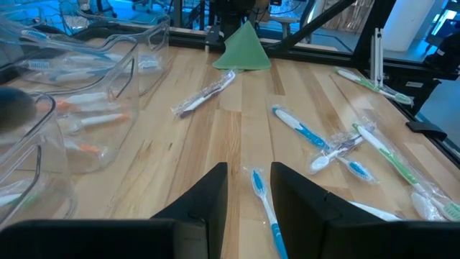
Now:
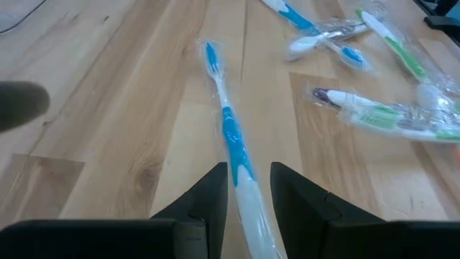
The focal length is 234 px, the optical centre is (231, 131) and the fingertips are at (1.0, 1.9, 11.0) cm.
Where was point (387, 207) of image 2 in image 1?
out of view
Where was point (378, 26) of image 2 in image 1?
[372, 139]
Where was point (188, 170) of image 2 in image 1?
out of view
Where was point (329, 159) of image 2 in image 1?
out of view
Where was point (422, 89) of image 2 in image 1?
[416, 197]
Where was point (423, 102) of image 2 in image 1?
[419, 209]
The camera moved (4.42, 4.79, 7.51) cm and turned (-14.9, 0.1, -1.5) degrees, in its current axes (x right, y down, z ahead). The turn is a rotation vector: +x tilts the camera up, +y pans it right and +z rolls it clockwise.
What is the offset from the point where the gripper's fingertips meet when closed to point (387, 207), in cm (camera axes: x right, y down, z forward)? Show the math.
Same point in image 1: out of view, so can't triangulate
Depth ≈ 14.3 cm
Right of the camera ≈ 9.7 cm
Down from the camera ≈ 4.7 cm
Offset = (right, down, depth) - fingertips = (9.7, 4.7, 14.3) - (1.0, 1.9, 11.0) = (8.7, 2.8, 3.3) cm
Would closing now pinch that exact spot? no
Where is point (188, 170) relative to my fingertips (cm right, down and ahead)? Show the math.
Same point in image 1: out of view, so can't triangulate
Depth ≈ 14.1 cm
Right of the camera = (x - centre x) × depth / focal length = (188 - 231) × 14.1 / 234 = -2.6 cm
Down from the camera = (y - centre y) × depth / focal length = (170 - 131) × 14.1 / 234 = 2.4 cm
Offset = (right, down, depth) - fingertips = (-2.6, 2.4, 14.1) - (1.0, 1.9, 11.0) = (-3.6, 0.5, 3.1) cm
Would closing now pinch that exact spot? no
